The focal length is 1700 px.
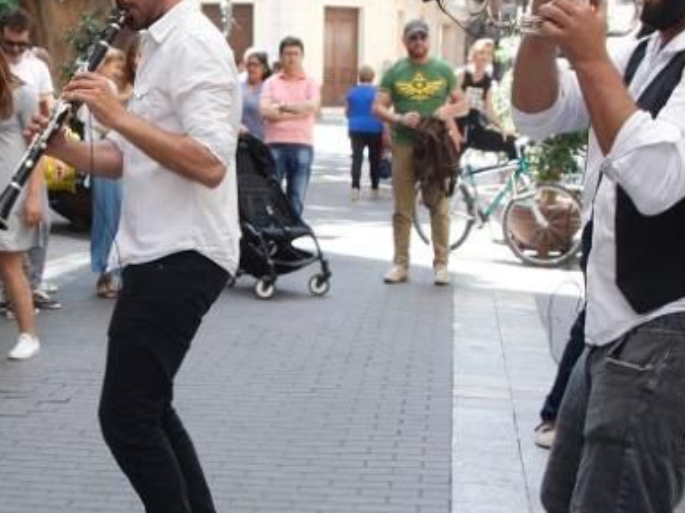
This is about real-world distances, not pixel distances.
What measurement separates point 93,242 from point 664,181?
339 inches

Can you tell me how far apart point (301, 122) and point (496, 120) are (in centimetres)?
352

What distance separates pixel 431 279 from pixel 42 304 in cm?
331

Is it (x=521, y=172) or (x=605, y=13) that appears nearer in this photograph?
(x=605, y=13)

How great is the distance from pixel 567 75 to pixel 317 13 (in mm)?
51010

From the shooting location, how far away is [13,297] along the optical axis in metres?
9.23

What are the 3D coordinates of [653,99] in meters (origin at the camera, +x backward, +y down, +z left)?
(-3.86, -0.35, -0.68)

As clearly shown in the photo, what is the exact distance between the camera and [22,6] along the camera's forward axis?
24.4 meters

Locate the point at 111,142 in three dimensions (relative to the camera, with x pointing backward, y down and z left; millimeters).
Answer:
(-5404, -367, 737)

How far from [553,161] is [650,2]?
1050 cm

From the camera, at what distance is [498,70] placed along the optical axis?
2311cm

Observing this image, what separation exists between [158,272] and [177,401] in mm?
3347

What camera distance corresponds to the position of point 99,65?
5154mm

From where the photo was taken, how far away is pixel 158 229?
4932mm

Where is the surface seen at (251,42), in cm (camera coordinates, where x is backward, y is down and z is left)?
(-5500, -694, 295)

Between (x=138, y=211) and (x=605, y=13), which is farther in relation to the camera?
(x=138, y=211)

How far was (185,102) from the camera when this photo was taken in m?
4.95

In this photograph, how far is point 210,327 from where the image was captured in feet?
34.6

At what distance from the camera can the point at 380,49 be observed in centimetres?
5647

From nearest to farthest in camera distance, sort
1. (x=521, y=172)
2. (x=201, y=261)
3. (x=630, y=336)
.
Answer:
1. (x=630, y=336)
2. (x=201, y=261)
3. (x=521, y=172)

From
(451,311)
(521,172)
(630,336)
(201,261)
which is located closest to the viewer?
(630,336)

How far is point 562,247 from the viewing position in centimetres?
1425

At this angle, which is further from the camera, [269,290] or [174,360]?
[269,290]
